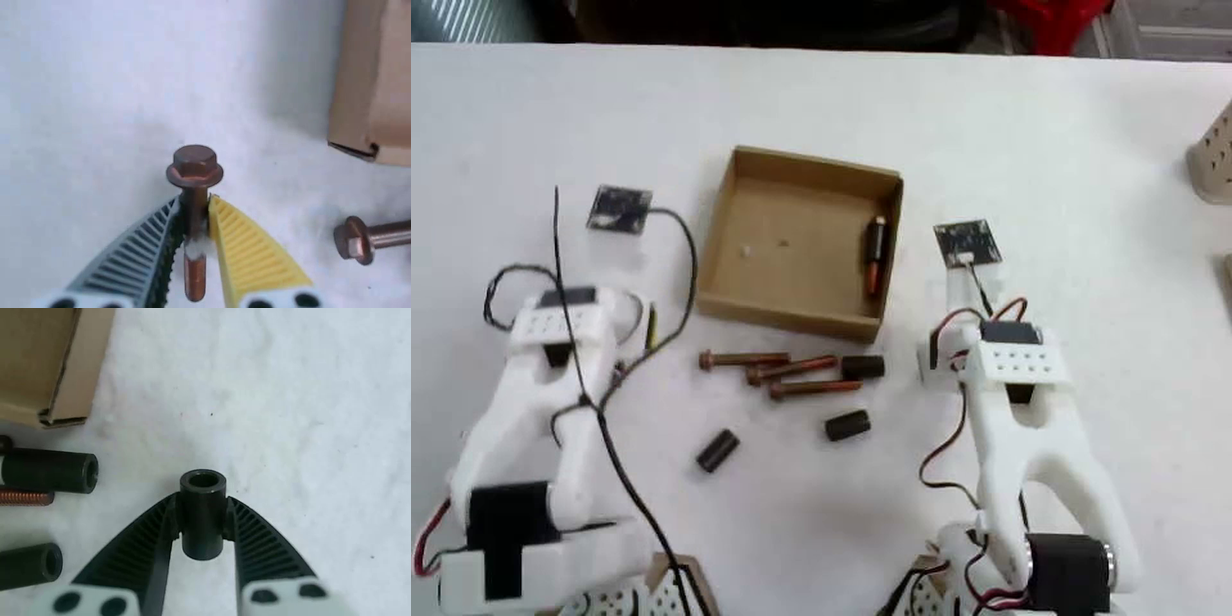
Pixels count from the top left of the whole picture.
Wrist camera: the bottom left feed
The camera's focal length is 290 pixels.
Please tell me the depth of the sleeve located at (203, 529) as seen from the camera. Tell me briefly. -> I'd estimate 0.119 m.
Width across the sleeve located at (203, 529), please. Tell me briefly. -> Roughly 0.018 m.
In the real world, how long is the sleeve located at (203, 529)? Tell me briefly. -> About 0.039 m, I think.
